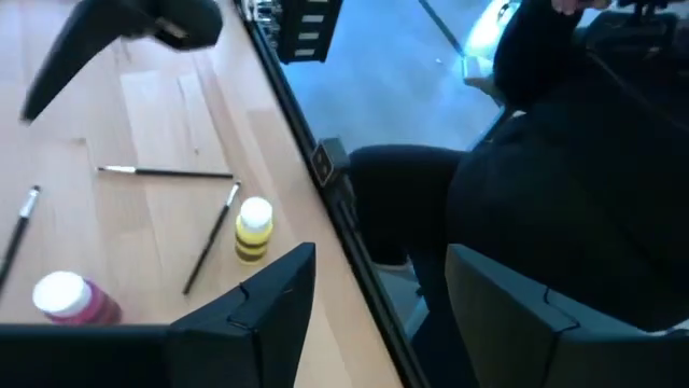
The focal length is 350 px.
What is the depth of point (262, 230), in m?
0.31
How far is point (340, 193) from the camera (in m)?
0.43
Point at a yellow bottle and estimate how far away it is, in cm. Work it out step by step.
Pixel: (254, 219)
Edges: (235, 229), (271, 231)
Span in pixels = sqrt((271 - 235)^2 + (231 - 229)^2) = 36 px
True span ≈ 3.2 cm
Depth = focal length * true span / span in pixels = 350 * 3.2 / 36 = 31.1 cm
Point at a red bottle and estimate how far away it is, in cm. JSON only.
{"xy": [70, 300], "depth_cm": 23.3}
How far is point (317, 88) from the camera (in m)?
1.75
